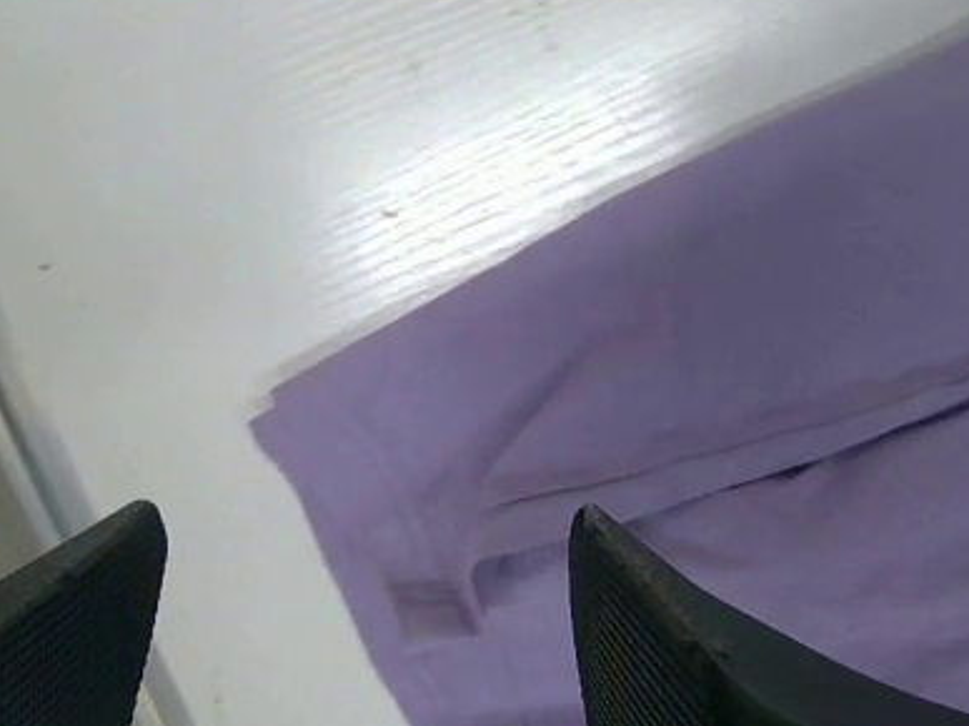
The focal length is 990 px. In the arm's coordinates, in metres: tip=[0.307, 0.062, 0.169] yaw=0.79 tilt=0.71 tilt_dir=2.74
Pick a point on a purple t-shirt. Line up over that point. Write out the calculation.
Purple t-shirt: at (867, 359)
Going straight down, the gripper lands at: (539, 352)
Offset right in the image ≈ 0.091 m
Offset up in the image ≈ 0.004 m
Image right, in the arm's axes = (cos(yaw), sin(yaw)) = (cos(0.79), sin(0.79)) = (0.704, 0.710)
Image up, in the arm's axes = (-sin(yaw), cos(yaw)) = (-0.710, 0.704)
Move = offset right × image right + offset up × image up = 0.091 × (0.704, 0.710) + 0.004 × (-0.710, 0.704) = (0.061, 0.067) m
Goal = tip + move = (0.307, 0.062) + (0.061, 0.067) = (0.368, 0.129) m
Distance to move = √(0.061² + 0.067²) = 0.091 m
Already lined up (within 0.02 m)? 0.091 ≥ 0.02, so no
